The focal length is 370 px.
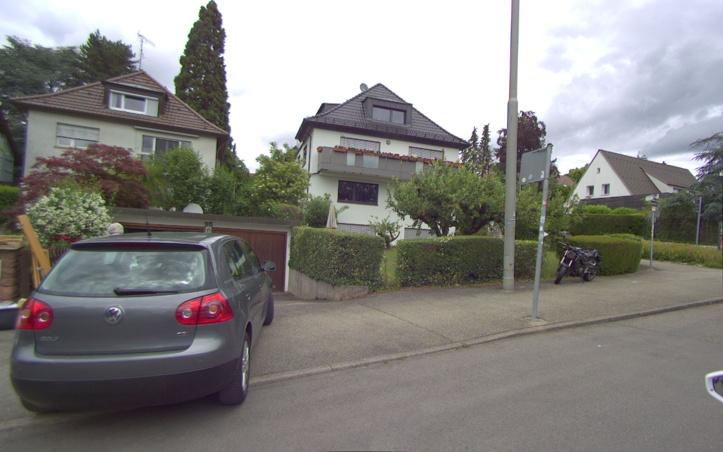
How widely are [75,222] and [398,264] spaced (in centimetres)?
782

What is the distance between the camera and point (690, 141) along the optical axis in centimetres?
3246

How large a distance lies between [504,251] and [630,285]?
151 inches

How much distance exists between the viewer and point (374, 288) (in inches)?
344

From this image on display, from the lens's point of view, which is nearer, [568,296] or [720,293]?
[568,296]

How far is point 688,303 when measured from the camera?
8112 millimetres

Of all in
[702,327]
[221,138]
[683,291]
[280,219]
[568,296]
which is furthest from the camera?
[221,138]

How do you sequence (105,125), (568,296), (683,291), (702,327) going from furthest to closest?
1. (105,125)
2. (683,291)
3. (568,296)
4. (702,327)

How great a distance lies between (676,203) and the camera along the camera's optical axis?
30.6 metres

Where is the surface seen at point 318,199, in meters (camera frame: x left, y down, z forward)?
(2.61, -1.62, 21.02)

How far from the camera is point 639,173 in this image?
155 feet

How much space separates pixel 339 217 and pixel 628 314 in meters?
18.8

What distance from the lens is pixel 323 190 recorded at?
77.9 ft

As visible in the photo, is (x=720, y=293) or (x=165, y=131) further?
(x=165, y=131)

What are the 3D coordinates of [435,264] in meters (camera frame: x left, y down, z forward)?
(-1.83, 0.88, 9.50)

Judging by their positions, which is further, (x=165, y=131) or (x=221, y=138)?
(x=221, y=138)

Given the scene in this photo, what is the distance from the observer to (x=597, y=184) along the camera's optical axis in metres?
46.9

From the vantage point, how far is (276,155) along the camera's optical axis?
17.9 meters

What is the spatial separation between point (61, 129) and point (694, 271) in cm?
3113

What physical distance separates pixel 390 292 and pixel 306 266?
3134 mm

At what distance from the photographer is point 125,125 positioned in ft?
73.5

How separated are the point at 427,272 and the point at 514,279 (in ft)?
8.99

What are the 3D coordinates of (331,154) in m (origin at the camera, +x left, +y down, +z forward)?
(1.99, -4.38, 22.76)
